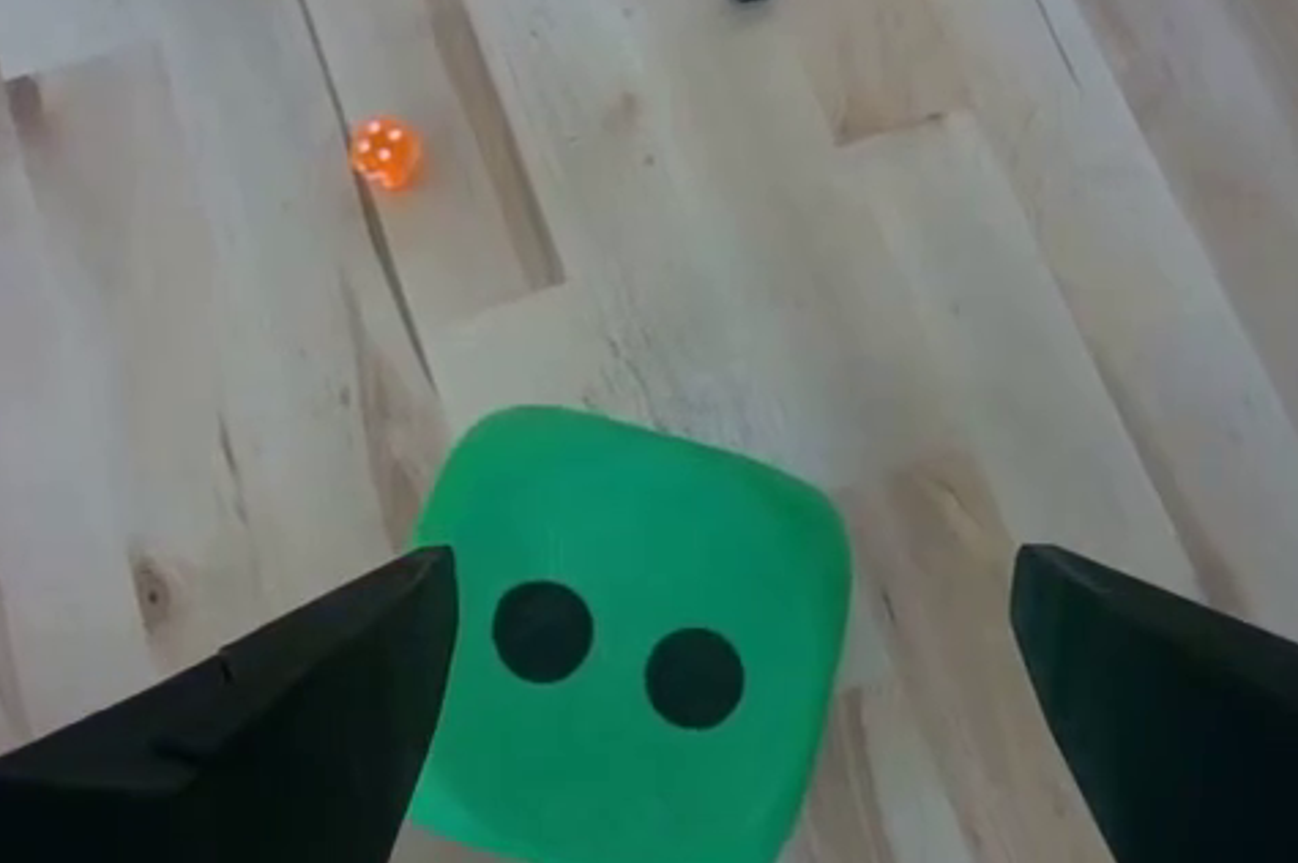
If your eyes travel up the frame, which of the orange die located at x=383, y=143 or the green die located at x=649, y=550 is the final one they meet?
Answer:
the orange die
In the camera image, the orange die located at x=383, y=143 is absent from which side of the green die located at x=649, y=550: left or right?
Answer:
right
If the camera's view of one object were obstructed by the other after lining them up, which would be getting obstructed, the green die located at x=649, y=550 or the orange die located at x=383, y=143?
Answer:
the orange die
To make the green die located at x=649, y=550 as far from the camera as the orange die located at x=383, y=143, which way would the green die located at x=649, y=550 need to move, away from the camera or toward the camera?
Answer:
away from the camera
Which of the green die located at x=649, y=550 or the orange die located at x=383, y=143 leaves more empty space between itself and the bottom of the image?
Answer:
the orange die
